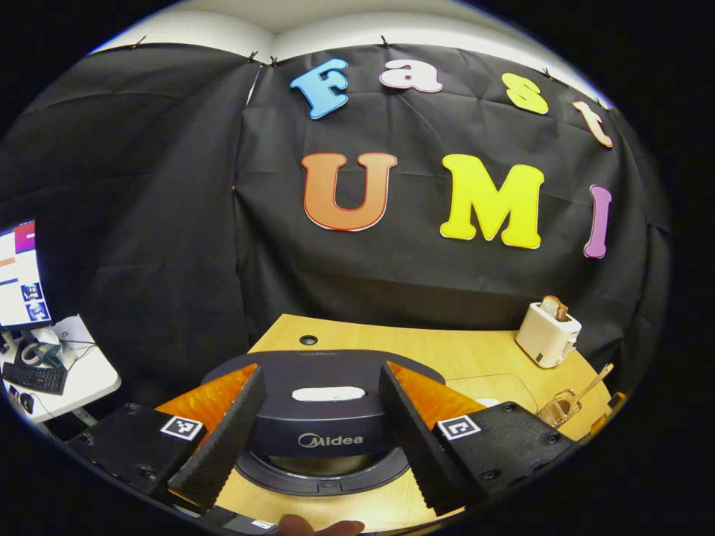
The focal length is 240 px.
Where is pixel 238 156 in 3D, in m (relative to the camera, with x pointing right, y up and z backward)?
(-0.426, 0.476, -0.705)

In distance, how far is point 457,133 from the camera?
550 millimetres

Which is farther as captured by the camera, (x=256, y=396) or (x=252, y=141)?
(x=252, y=141)

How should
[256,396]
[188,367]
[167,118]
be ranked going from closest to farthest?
[256,396], [167,118], [188,367]

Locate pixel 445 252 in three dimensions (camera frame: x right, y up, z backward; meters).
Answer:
(0.255, 0.050, -0.652)

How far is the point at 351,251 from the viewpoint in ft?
2.331

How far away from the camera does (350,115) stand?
63.7 centimetres

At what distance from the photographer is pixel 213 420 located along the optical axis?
0.215 ft

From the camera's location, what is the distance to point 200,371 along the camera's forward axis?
2.333 ft

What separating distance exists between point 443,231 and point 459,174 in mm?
196

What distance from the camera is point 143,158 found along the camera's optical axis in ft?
1.371

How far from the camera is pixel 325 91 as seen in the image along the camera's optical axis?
624 mm

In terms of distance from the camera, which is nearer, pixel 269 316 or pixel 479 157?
pixel 479 157

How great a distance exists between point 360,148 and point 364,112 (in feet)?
0.536

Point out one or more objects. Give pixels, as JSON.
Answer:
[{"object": "lit monitor", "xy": [4, 275]}, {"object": "white side table", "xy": [76, 376]}]

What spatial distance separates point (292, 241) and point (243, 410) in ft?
2.243

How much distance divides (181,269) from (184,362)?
1.366ft

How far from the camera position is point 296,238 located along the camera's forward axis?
0.724 meters
